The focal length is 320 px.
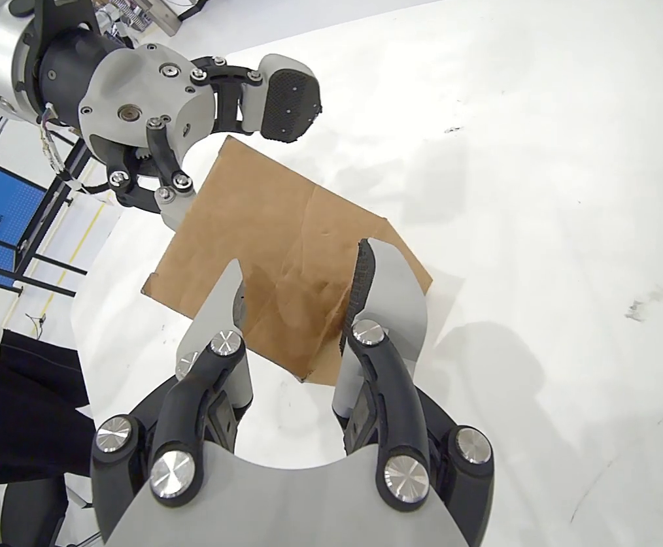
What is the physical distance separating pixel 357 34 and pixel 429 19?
0.092 metres

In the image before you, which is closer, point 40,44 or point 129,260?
point 40,44

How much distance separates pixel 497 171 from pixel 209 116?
187 mm

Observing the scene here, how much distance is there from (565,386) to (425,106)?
0.720 feet

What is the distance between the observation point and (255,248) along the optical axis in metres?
0.129

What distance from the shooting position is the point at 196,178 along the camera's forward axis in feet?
1.462

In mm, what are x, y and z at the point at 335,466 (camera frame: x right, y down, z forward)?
(0, 37, 61)

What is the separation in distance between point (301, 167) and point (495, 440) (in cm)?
27.2

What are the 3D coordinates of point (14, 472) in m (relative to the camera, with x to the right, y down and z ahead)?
(-0.668, 0.425, 0.573)

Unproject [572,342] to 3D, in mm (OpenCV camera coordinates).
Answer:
(114, 34, 155)

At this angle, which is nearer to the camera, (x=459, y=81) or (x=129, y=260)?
(x=459, y=81)

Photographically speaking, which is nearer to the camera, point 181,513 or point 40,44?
point 181,513

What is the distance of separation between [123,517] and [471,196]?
0.221 metres

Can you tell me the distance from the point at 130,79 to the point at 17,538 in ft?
4.545

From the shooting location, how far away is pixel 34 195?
10.115 ft

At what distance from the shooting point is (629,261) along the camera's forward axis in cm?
15.3

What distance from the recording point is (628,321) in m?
0.146

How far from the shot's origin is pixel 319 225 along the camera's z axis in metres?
0.134

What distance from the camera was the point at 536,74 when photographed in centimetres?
21.2

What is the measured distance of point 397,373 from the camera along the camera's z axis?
78 millimetres

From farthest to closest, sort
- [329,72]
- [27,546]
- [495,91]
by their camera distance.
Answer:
[27,546], [329,72], [495,91]

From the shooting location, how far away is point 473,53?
248 mm

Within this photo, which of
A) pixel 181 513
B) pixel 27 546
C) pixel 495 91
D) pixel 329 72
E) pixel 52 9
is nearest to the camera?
pixel 181 513
